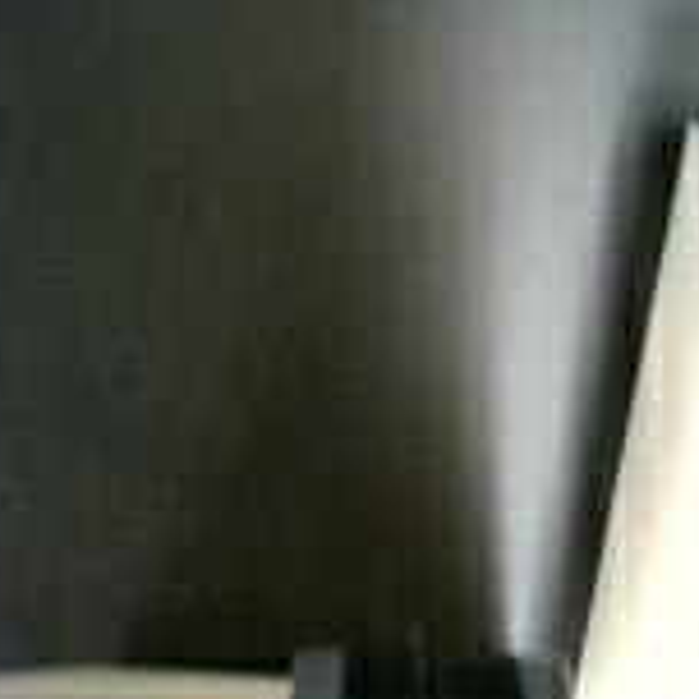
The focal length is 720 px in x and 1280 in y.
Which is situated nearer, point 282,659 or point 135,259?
point 135,259

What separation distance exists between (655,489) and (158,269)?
0.130m

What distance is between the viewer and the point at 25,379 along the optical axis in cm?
18.9

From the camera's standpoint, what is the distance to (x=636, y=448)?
0.634 feet

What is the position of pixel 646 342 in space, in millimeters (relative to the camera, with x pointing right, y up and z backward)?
(79, 1, -191)

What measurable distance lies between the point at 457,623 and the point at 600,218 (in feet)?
0.256

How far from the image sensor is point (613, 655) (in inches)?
7.91

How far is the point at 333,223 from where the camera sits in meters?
0.181

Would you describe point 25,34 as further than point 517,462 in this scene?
No

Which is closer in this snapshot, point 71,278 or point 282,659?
point 71,278

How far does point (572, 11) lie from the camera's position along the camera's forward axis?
0.169m

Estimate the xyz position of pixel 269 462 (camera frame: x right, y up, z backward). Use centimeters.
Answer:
(-2.2, -1.7, -19.7)

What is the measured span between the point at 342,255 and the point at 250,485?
45 millimetres

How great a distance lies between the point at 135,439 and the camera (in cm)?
19.4

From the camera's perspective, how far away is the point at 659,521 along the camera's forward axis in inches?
7.18

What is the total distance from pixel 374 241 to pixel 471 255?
0.082 feet

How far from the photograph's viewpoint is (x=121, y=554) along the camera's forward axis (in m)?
0.203

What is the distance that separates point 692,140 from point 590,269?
0.097 feet

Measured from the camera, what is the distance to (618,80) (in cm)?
17.4

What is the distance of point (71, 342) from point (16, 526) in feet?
0.119

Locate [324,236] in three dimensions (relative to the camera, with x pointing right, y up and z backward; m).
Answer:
(-0.006, 0.016, -0.182)
